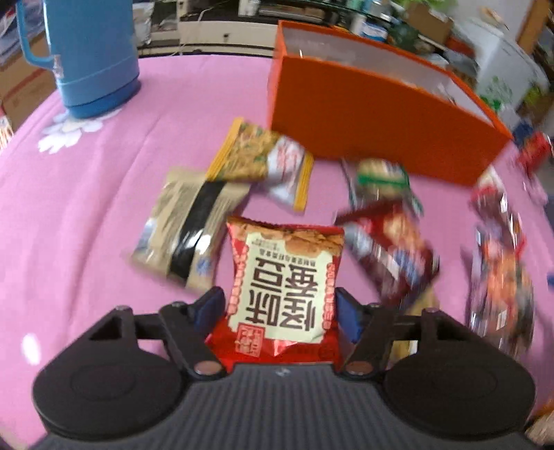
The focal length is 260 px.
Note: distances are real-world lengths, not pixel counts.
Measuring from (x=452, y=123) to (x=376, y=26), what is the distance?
144.6 cm

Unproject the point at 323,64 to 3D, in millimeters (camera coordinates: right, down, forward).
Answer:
(30, -129, 169)

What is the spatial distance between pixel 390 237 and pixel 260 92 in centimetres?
26.6

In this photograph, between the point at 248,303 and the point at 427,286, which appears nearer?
the point at 248,303

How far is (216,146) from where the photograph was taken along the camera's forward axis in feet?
0.81

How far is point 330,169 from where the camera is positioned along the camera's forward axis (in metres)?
0.25

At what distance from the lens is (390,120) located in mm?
211

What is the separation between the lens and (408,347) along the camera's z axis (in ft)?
0.46

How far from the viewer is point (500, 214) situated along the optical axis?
9.36 inches

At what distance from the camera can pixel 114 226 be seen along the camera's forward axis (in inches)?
7.06

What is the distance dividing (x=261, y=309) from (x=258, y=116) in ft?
0.78

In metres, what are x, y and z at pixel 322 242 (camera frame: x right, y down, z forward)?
(0.021, 0.006, 0.144)

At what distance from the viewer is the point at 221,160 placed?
20.4 centimetres

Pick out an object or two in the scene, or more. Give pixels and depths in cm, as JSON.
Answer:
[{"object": "dark red packet", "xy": [391, 249], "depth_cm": 18.0}, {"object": "open orange cardboard box", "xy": [374, 114], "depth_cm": 20.6}]

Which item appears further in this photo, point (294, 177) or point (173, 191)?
point (294, 177)

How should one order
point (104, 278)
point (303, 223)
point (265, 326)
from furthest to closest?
point (303, 223)
point (104, 278)
point (265, 326)

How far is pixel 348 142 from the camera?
0.24m

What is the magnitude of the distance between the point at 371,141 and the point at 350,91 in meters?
0.06
